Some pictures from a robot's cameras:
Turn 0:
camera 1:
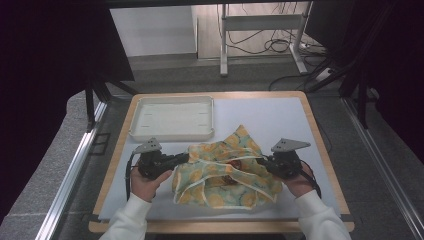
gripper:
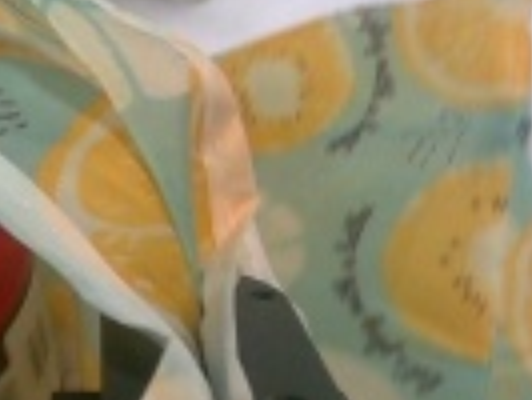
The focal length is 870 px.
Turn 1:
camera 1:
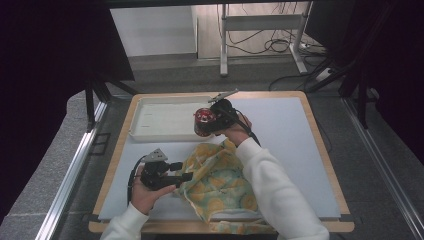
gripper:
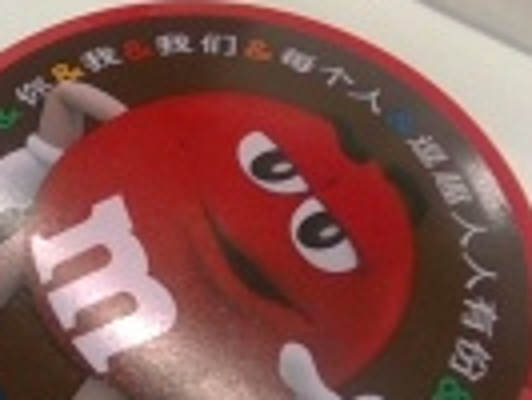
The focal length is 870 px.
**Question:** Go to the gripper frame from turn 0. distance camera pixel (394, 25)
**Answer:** 234mm.

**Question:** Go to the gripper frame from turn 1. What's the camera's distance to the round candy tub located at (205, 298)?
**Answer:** About 81mm.

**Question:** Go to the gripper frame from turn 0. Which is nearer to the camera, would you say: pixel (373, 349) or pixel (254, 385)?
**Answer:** That's pixel (254, 385).

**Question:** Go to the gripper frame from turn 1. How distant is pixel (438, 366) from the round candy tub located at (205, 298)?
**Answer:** Looks like 22mm.

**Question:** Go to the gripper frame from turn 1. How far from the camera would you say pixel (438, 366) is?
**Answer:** Depth: 81mm.

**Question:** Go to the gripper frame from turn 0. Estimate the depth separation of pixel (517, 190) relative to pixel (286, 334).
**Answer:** That's about 112mm.

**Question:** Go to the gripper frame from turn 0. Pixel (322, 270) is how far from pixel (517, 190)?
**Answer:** About 46mm, straight-line.

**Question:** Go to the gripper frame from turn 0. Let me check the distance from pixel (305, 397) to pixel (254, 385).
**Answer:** 5mm or so.

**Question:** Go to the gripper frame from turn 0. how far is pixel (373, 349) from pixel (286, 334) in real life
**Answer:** Roughly 107mm in a straight line.

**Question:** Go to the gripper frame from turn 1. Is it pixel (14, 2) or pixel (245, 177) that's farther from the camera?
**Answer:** Pixel (14, 2) lies farther out.

